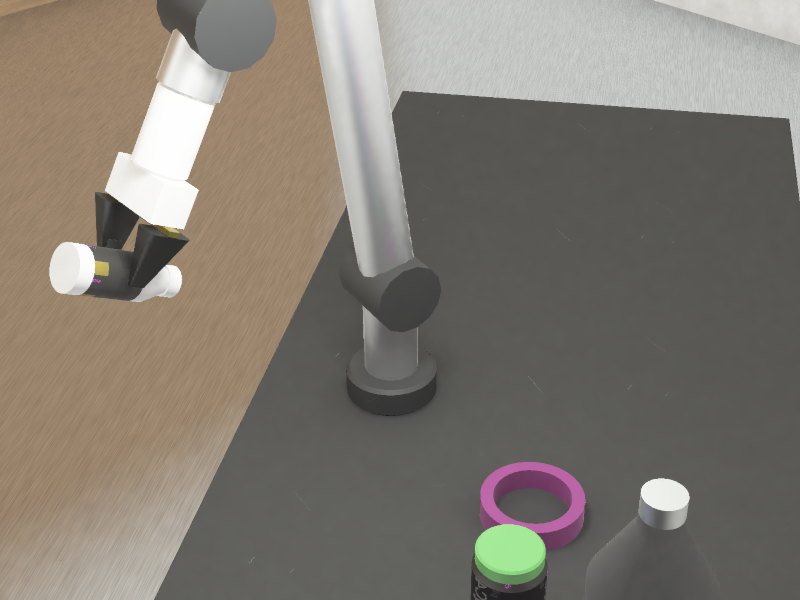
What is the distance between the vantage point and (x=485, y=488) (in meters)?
1.217

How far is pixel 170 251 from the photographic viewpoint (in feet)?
3.608

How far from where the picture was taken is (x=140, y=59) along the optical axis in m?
3.834

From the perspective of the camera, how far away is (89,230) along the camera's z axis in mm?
2965

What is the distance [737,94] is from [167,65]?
2.777 m

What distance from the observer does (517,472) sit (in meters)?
1.238

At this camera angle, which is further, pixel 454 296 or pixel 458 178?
pixel 458 178

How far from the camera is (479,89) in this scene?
361.5 cm

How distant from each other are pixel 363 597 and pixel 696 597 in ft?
1.347

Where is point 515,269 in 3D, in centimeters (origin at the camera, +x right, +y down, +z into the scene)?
(14.7, -3.9, 159.6)

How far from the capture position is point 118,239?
44.99 inches

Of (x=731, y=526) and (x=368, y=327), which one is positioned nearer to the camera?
(x=731, y=526)

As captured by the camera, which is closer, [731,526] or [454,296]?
[731,526]

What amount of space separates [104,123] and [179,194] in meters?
2.483

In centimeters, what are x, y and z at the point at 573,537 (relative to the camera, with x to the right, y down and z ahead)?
(16.5, 22.5, 119.0)

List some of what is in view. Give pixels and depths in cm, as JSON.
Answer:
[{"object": "bottle", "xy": [105, 274], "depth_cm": 109.2}]

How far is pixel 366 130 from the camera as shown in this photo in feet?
3.834

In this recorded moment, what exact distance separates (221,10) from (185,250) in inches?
74.21
